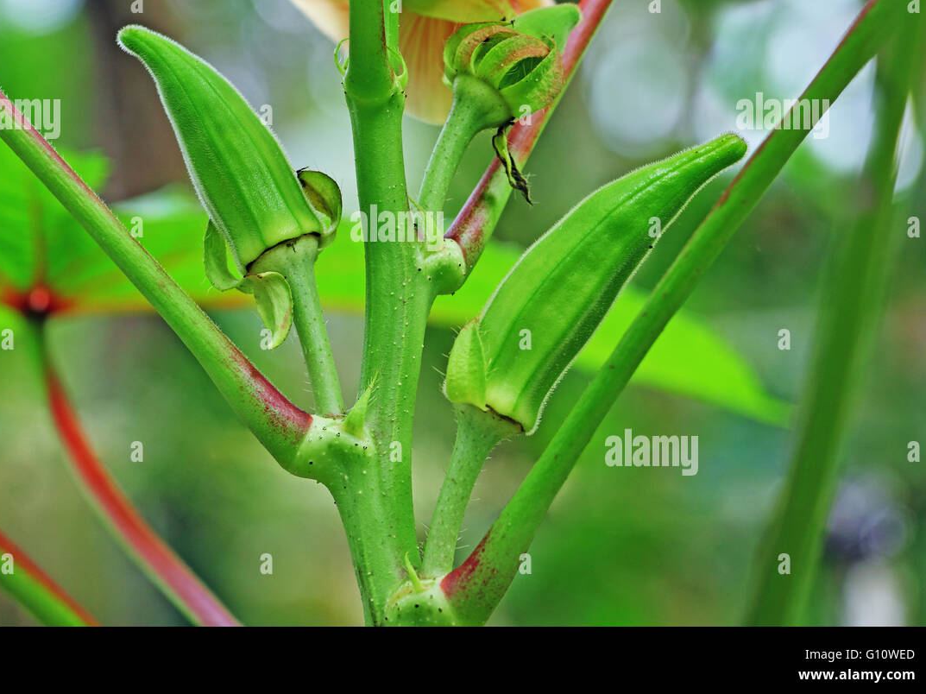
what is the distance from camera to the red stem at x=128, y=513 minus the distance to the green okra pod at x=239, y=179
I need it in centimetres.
7.5
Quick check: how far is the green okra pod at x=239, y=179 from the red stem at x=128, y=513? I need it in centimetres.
11.3
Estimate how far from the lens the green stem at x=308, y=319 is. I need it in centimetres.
25.8
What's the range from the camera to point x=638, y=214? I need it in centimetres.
26.0
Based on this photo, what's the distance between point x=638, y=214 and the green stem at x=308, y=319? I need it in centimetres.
6.7
